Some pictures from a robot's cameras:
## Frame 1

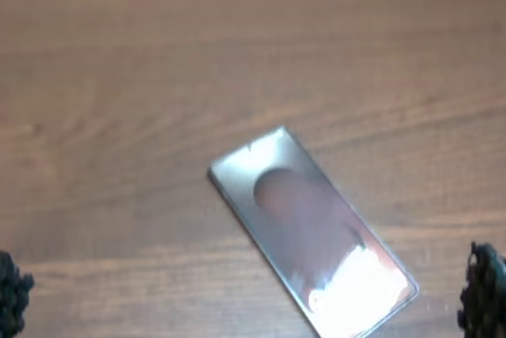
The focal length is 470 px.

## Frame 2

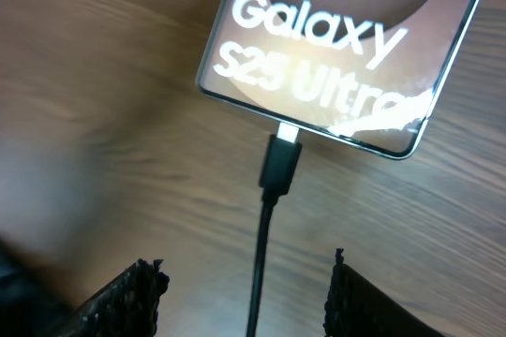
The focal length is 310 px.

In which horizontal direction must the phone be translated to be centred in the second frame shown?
left
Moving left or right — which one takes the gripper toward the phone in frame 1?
right
